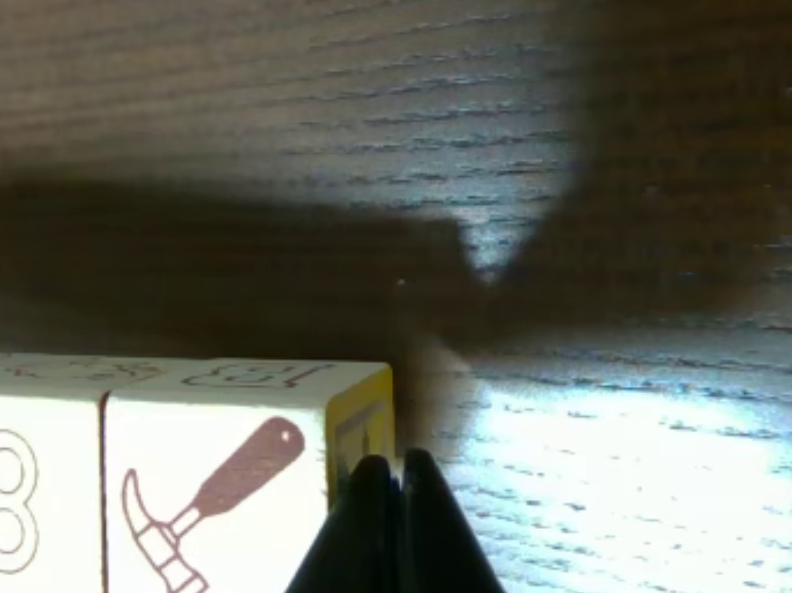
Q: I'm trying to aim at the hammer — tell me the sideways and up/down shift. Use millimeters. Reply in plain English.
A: The alignment correction needed for the hammer in the gripper frame is 12 mm left and 11 mm up.
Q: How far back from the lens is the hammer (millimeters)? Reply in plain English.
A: From the lens, the hammer is about 90 mm away.
